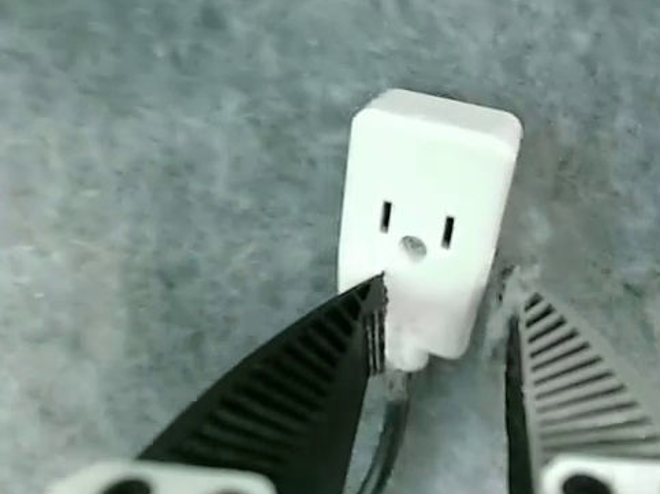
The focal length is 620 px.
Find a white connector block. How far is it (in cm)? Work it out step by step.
Position in the image: (432, 160)
Edge pixels: (341, 216), (495, 249)
Span in the image = √((495 - 341)² + (249 - 216)²) = 157 px
Physical span ≈ 3.1 cm
Depth = focal length · physical span / span in the image = 620 · 3.1 / 157 = 12.2 cm
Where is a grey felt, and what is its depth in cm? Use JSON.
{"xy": [189, 34], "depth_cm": 12.6}
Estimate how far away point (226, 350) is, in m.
0.15
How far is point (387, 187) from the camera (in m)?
0.12
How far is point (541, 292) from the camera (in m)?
0.12
